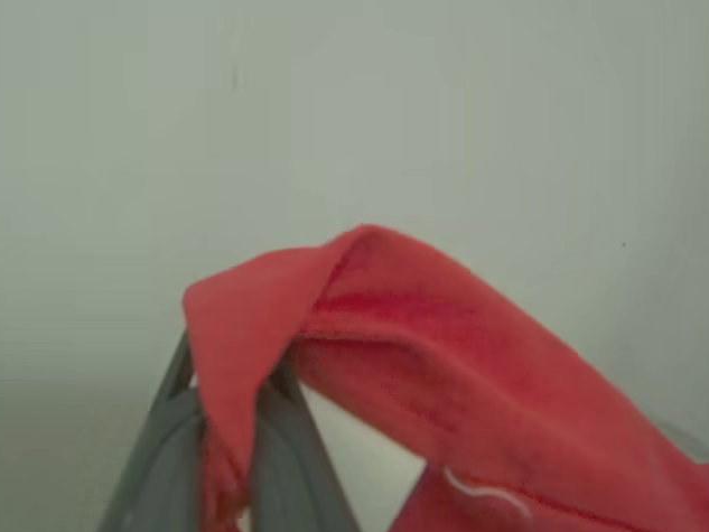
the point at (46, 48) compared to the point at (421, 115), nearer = point at (46, 48)
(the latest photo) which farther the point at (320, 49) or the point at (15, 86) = point at (320, 49)
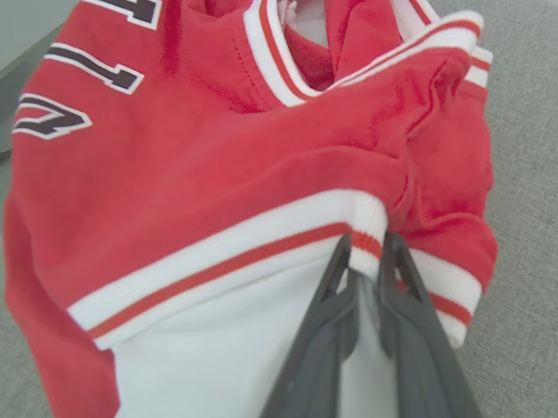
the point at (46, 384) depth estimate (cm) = 15
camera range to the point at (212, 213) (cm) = 12
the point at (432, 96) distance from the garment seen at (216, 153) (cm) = 7
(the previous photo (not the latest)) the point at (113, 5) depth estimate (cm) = 39
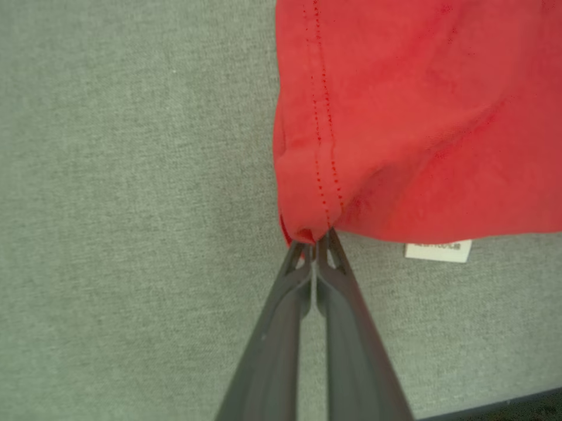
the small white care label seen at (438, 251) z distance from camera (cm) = 11
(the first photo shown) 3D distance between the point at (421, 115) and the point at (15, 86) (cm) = 37
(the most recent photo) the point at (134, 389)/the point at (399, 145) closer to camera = point at (399, 145)
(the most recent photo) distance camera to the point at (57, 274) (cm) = 13
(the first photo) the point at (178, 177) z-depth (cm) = 47
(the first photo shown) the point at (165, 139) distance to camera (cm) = 45
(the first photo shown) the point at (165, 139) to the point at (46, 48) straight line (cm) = 12
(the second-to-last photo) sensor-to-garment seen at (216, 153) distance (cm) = 13
